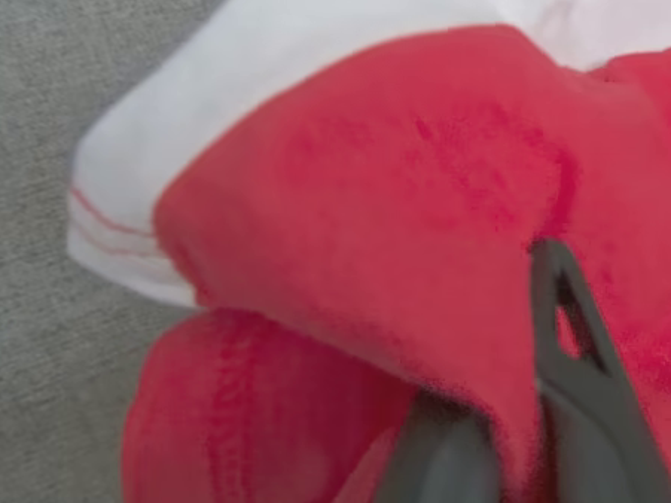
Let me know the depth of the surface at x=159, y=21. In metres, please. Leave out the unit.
0.172

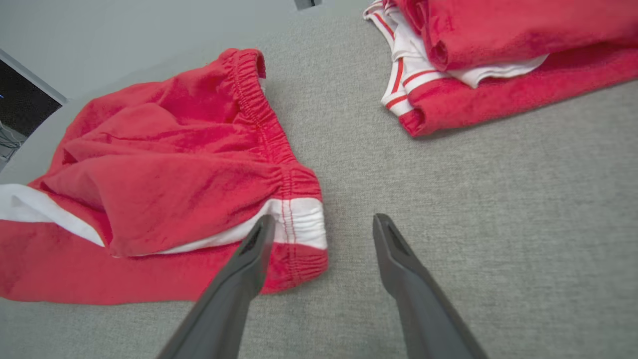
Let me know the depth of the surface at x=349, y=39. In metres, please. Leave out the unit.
0.220

